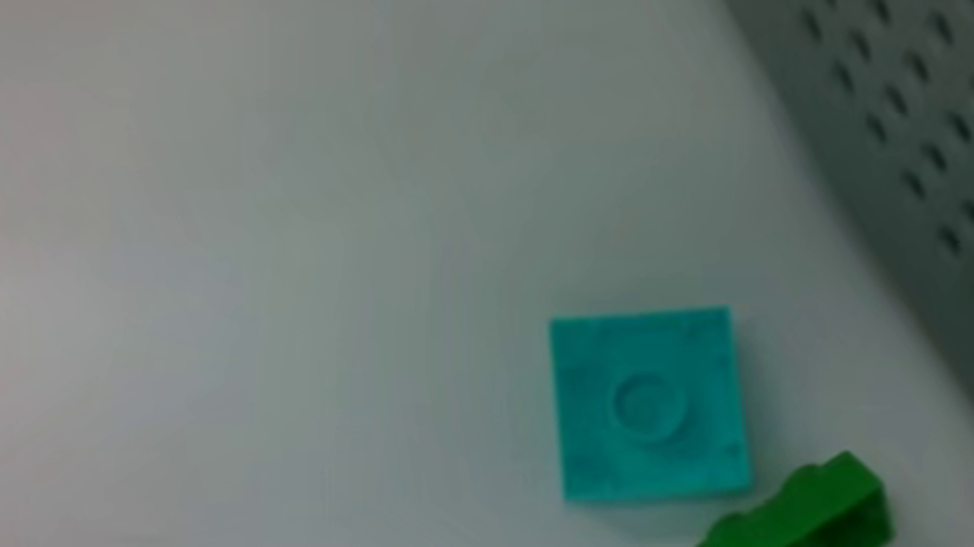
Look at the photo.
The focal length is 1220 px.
Where should a text box go to avoid covering the blue block at pixel (648,389), right or left?
Left.
Suppose two copies of the blue block at pixel (648,389) slid sideways at the same speed in opposite directions. Which way, left or right, is the one that exits the photo last going?
Left.
